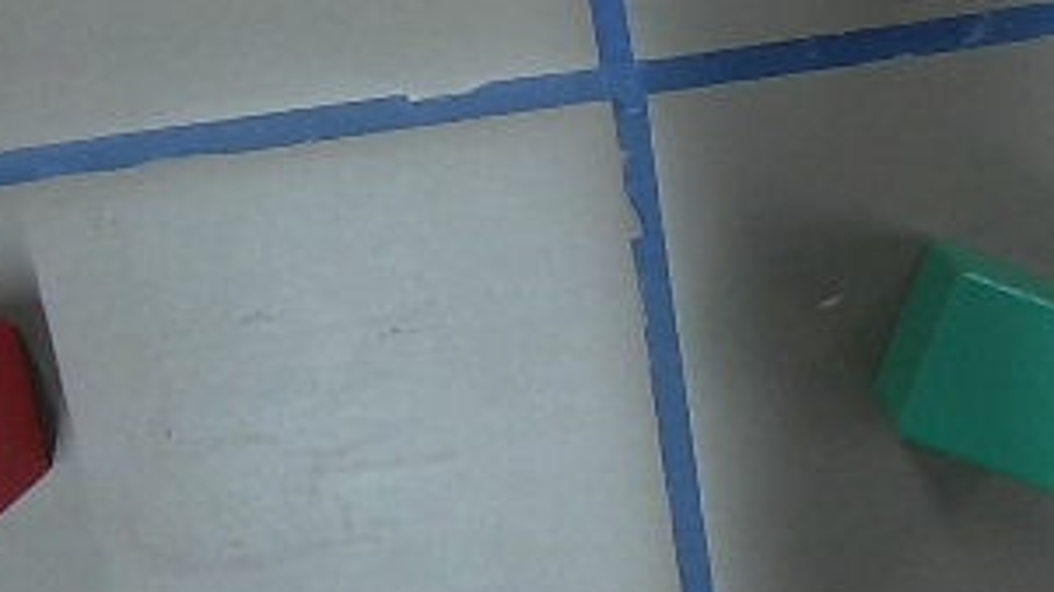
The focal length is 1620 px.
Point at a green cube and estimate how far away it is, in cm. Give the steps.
Position in the image: (996, 376)
Endpoints: (965, 459), (1033, 279)
Span in pixels = √((1033 − 965)² + (459 − 279)²) = 192 px
Actual span ≈ 5.1 cm
Distance from the camera = focal length × actual span / span in pixels = 1620 × 5.1 / 192 = 43.0 cm
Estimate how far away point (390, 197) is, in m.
0.478
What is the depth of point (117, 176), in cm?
47.8
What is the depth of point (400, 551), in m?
0.496
